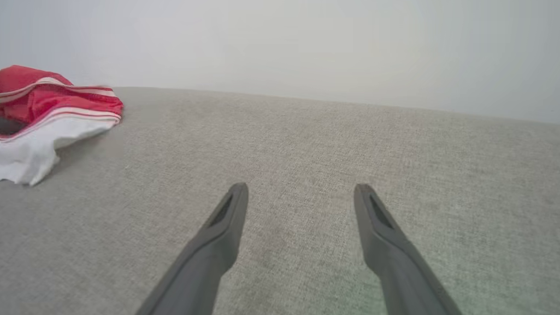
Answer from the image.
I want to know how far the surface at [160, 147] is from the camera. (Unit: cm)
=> 25.9 centimeters
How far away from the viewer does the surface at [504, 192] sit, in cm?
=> 15.0 centimeters
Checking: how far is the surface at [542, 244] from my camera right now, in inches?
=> 4.8 inches
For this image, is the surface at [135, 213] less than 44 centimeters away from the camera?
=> Yep
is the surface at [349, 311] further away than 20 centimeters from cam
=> Nope
